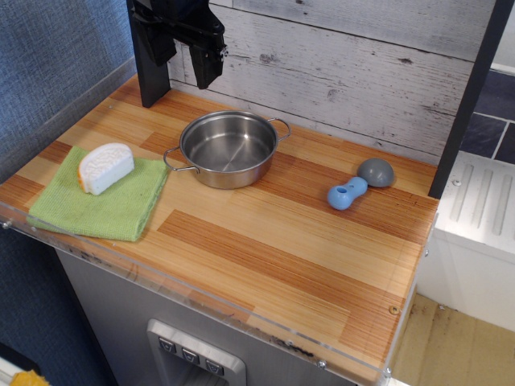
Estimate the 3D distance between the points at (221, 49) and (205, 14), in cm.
3.0
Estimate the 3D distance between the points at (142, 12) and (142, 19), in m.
0.007
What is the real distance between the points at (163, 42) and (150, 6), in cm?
4.7
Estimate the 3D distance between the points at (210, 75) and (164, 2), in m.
0.077
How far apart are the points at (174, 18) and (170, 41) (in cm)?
7.1
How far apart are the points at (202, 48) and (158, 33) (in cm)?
6.7
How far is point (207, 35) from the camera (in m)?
0.389
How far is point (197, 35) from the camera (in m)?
0.412
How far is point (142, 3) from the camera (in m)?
0.411
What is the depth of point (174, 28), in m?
0.419
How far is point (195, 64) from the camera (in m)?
0.416
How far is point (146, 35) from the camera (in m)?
0.431
